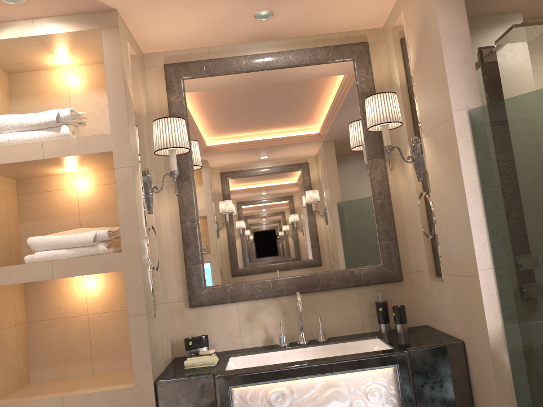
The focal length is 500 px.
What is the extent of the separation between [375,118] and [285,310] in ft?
3.56

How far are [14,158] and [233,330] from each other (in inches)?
52.3

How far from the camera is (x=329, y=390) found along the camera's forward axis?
208cm

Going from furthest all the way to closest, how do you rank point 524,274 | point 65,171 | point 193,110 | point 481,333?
point 524,274 > point 193,110 > point 65,171 > point 481,333

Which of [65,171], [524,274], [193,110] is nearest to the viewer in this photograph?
[65,171]

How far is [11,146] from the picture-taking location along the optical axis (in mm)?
2189

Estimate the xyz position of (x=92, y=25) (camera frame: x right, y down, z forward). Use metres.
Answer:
(-0.80, -0.80, 2.25)

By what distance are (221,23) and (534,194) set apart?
3.41 metres

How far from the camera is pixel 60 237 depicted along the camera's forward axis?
220cm

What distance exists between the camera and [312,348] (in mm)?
2478

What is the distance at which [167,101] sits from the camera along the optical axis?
271 cm

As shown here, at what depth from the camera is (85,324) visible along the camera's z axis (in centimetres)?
248

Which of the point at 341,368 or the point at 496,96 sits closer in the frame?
the point at 341,368

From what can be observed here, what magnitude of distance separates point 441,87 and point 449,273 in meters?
0.81

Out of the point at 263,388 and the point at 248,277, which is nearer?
the point at 263,388

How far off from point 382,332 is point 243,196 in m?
1.00

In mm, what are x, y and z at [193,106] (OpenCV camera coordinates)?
(-424, -523, 2709)

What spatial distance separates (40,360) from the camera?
2460mm

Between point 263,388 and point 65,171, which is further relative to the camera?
point 65,171

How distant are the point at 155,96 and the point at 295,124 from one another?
77cm

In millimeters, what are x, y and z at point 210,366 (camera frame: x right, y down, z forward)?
(-275, 735, 2259)

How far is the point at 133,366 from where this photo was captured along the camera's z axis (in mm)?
2102

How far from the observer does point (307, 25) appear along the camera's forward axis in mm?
2653
